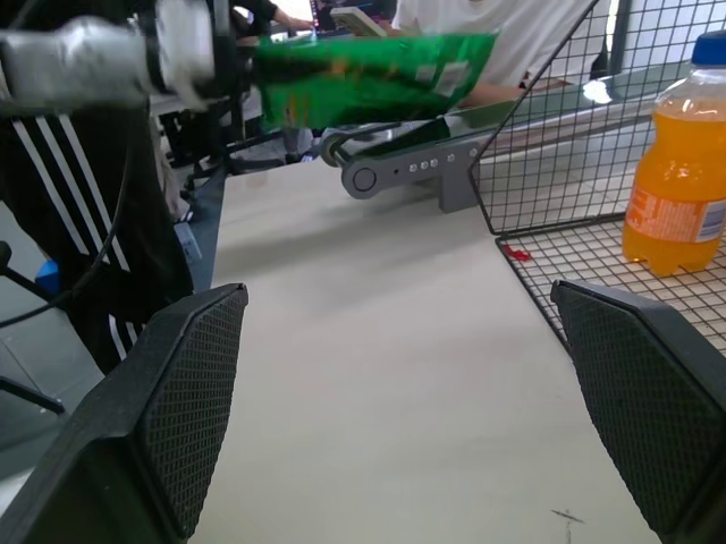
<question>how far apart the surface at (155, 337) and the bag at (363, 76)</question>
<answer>13.2 in</answer>
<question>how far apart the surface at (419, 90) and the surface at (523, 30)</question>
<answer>23.3 in</answer>
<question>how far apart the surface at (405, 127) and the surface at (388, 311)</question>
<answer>9.4 in</answer>
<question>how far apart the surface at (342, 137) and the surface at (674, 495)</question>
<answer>18.2 in</answer>
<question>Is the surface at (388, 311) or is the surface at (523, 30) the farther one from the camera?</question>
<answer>the surface at (523, 30)</answer>
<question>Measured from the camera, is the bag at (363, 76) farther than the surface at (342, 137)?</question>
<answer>no</answer>
